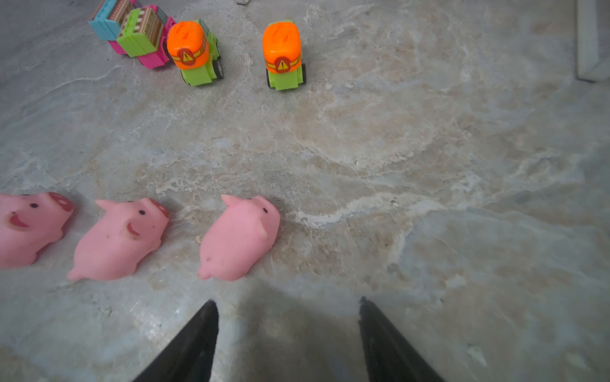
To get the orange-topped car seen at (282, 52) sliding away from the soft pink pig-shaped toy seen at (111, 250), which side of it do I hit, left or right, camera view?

left

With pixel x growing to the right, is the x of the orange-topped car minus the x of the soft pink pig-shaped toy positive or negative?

positive

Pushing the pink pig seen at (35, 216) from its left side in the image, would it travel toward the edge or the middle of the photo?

the middle

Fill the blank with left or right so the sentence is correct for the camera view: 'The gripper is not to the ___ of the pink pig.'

left

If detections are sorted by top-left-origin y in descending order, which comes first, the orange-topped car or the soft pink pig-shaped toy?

the soft pink pig-shaped toy

